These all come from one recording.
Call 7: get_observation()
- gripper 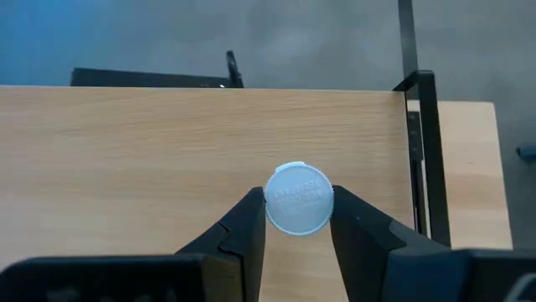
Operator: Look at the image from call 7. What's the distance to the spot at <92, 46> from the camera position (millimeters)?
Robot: approx. 1242mm
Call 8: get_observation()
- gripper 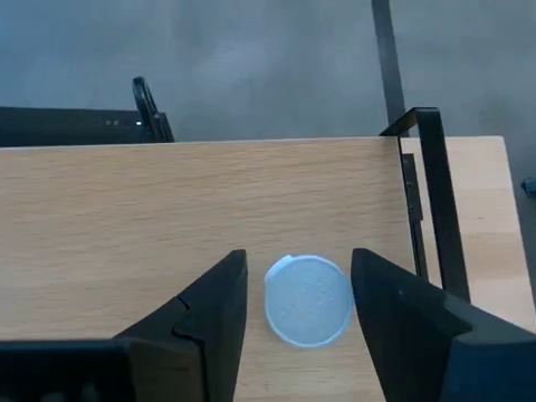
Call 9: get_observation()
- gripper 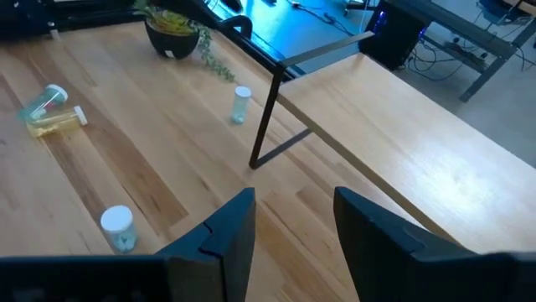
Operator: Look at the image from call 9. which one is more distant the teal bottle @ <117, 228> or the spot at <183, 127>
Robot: the spot at <183, 127>
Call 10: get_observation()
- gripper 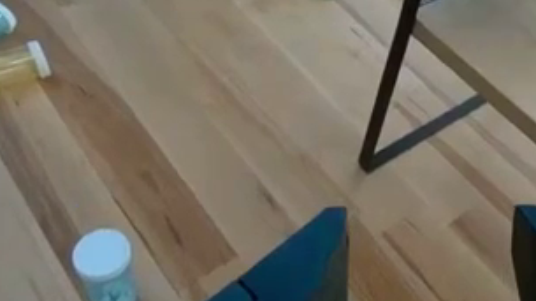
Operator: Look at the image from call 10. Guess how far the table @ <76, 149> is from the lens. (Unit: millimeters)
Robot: approx. 428mm
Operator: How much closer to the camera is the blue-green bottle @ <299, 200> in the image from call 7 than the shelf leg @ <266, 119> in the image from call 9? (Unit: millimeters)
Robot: 240mm
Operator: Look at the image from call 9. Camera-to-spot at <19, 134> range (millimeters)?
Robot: approx. 354mm
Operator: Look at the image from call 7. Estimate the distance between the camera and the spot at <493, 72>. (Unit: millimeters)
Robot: approx. 1263mm
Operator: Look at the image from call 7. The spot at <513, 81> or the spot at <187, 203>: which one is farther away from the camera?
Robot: the spot at <513, 81>
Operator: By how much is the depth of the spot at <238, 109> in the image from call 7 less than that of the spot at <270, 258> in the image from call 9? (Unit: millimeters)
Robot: 138mm
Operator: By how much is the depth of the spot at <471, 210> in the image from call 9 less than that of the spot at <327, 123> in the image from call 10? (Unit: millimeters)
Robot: 200mm
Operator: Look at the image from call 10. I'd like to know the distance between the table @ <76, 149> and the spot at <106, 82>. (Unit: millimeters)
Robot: approx. 66mm
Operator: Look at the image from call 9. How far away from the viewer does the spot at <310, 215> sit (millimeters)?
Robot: approx. 390mm
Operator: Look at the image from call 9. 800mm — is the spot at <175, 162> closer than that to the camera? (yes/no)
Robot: yes
